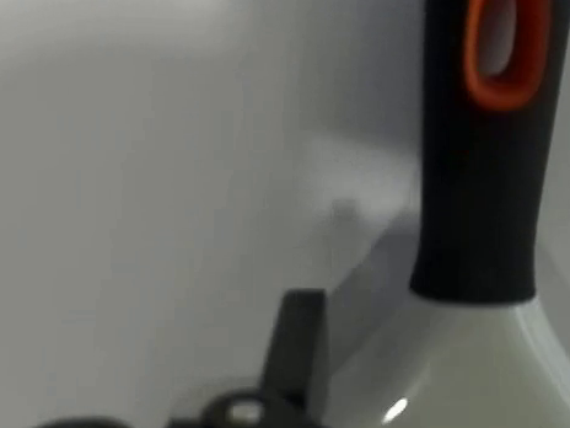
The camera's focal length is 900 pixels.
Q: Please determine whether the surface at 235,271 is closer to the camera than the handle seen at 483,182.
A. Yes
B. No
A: B.
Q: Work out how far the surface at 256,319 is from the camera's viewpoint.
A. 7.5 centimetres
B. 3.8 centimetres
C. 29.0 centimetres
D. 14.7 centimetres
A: C.
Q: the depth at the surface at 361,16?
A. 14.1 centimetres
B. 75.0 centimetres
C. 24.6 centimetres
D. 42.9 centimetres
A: C.
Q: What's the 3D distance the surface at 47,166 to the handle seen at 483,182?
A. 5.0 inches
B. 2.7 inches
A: A.
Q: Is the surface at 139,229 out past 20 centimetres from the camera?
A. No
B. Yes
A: B.
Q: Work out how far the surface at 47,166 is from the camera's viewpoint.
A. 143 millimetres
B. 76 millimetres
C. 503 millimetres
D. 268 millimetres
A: D.
